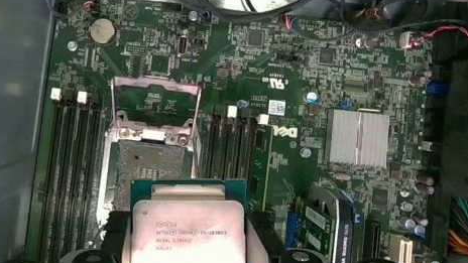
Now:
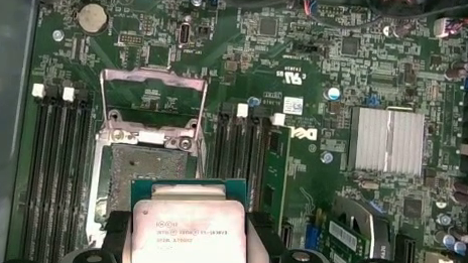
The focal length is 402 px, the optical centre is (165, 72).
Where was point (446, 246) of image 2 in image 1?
[408, 229]
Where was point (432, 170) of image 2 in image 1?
[397, 164]
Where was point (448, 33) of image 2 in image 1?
[411, 45]
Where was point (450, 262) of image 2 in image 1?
[410, 242]
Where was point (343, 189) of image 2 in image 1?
[320, 180]
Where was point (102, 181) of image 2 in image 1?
[110, 173]
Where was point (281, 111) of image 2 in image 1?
[266, 112]
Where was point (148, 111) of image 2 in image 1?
[151, 112]
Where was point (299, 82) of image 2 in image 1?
[282, 87]
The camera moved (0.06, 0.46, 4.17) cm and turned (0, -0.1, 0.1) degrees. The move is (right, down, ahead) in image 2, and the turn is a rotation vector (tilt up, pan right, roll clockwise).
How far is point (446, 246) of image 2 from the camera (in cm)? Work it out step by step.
Same point in image 1: (408, 229)
Lens distortion: small
Without the rotation = (408, 229) rotated by (0, 0.1, -0.1) degrees = (409, 229)
Shift in x = 409 − 446 = -37 px
Pixels from centre = 409 − 165 = 244 px
Depth = (focal length × move right − pixels from centre × move ahead) ÷ shift = (402 × 0.06 − 244 × 4.17) ÷ (-37) = (24.12 − 1017.48) ÷ (-37) = -993.36 ÷ (-37) = 26.8 cm
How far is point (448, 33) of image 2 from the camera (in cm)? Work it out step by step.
Same point in image 1: (411, 45)
Lens distortion: small
Without the rotation = (411, 45) rotated by (0, 0.1, -0.1) degrees = (412, 45)
Shift in x = 412 − 448 = -36 px
Pixels from centre = 412 − 165 = 247 px
Depth = (focal length × move right − pixels from centre × move ahead) ÷ shift = (402 × 0.06 − 247 × 4.17) ÷ (-36) = (24.12 − 1029.99) ÷ (-36) = -1005.87 ÷ (-36) = 27.9 cm
